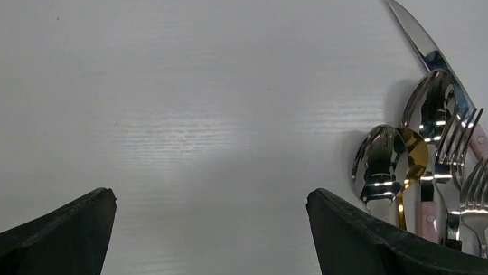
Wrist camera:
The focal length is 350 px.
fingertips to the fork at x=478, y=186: 0.231 metres
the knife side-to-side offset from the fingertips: 0.160 metres to the right
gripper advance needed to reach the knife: 0.153 metres
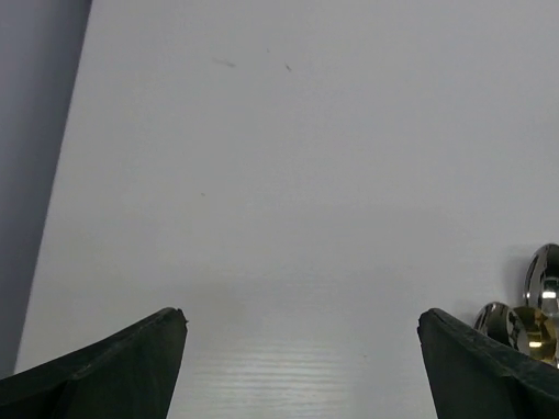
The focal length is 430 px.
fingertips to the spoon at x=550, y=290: 0.211 metres
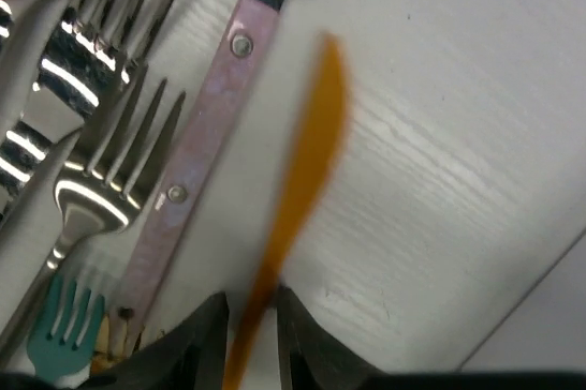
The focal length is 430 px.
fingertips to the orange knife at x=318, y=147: 0.056 metres
